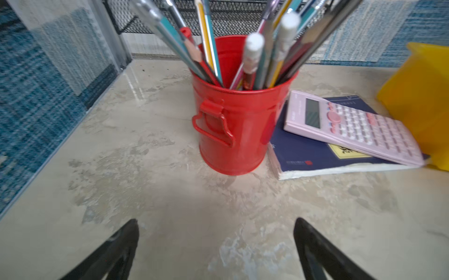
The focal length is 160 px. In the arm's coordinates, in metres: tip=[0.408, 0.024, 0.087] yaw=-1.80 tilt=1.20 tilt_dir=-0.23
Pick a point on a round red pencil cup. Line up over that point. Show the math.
Round red pencil cup: at (234, 120)
Going straight down, the gripper lands at: (214, 248)
Offset right in the picture ~ 0.016 m
Offset up in the picture ~ 0.065 m
Picture right, in the arm's axes = (cos(yaw), sin(yaw)) = (cos(-1.80), sin(-1.80)) = (-0.227, -0.974)
Picture up, in the arm's axes = (-sin(yaw), cos(yaw)) = (0.974, -0.227)
Move = offset right * picture right + offset up * picture up = 0.016 * (-0.227, -0.974) + 0.065 * (0.974, -0.227) = (0.060, -0.030) m
Goal = tip + move = (0.408, 0.024) + (0.060, -0.030) = (0.468, -0.006) m
Length of the move = sqrt(0.060**2 + (-0.030)**2) = 0.067 m
Lined up already (within 0.02 m)? 0.067 >= 0.02, so no
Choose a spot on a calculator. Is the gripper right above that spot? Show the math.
Calculator: at (320, 120)
Going straight down, the gripper lands at: (214, 248)
Offset right in the picture ~ 0.143 m
Offset up in the picture ~ 0.129 m
Picture right, in the arm's axes = (cos(yaw), sin(yaw)) = (cos(-1.80), sin(-1.80)) = (-0.227, -0.974)
Picture up, in the arm's axes = (-sin(yaw), cos(yaw)) = (0.974, -0.227)
Move = offset right * picture right + offset up * picture up = 0.143 * (-0.227, -0.974) + 0.129 * (0.974, -0.227) = (0.093, -0.169) m
Goal = tip + move = (0.408, 0.024) + (0.093, -0.169) = (0.501, -0.145) m
Length of the move = sqrt(0.093**2 + (-0.169)**2) = 0.193 m
Lined up (within 0.02 m)? 0.193 >= 0.02, so no
